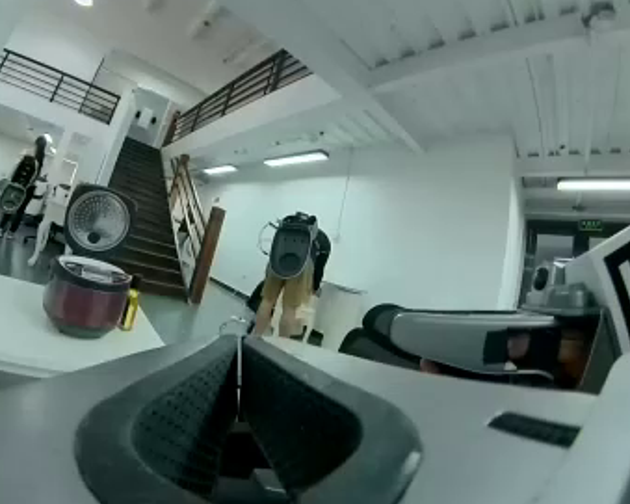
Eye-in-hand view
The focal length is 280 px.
**Question:** I want to know how far the surface at (x=197, y=69) is from the camera.
**Answer:** 18.2 feet

**Question:** Which of the surface at (x=300, y=136) or the surface at (x=264, y=192) is the shorter distance from the camera?
**Answer:** the surface at (x=300, y=136)

**Question:** Calculate the distance from the surface at (x=264, y=192) to the surface at (x=381, y=235).
**Answer:** 7.5 feet

**Question:** I'd like the distance from the camera to the surface at (x=446, y=132).
**Answer:** 9.6 feet

